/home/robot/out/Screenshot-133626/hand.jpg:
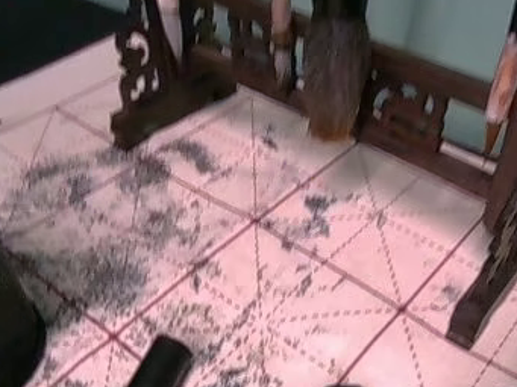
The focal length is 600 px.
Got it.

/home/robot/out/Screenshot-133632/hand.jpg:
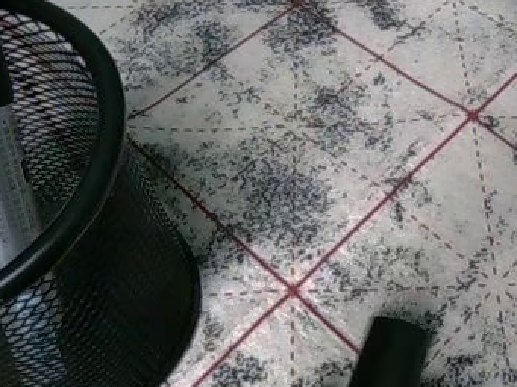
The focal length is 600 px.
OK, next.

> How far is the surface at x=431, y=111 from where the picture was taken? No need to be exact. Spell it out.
twenty-three centimetres
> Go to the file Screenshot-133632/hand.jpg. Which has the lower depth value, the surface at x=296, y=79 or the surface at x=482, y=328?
the surface at x=482, y=328
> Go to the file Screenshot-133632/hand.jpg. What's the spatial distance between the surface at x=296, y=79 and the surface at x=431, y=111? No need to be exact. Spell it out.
six centimetres
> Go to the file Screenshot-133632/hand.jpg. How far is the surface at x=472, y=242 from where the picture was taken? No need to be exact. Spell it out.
twenty centimetres
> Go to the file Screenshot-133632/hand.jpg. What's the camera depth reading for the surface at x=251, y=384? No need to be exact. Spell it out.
nineteen centimetres
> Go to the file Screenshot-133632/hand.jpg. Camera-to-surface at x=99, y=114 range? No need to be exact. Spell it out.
thirteen centimetres
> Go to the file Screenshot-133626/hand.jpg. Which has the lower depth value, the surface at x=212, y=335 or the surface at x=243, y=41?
the surface at x=212, y=335
